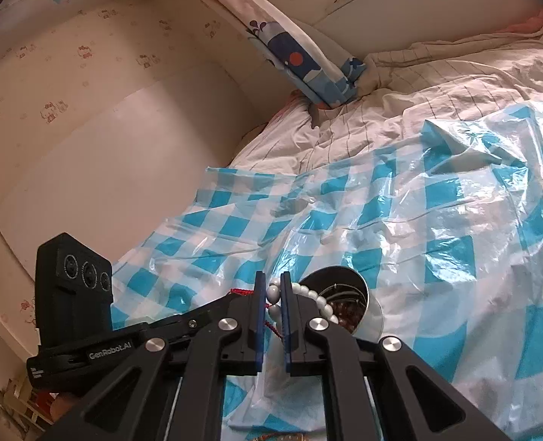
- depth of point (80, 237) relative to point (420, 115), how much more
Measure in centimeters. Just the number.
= 20.2
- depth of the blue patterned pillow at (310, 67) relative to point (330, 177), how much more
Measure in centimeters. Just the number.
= 22.8
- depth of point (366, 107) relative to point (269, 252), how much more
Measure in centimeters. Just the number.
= 25.2
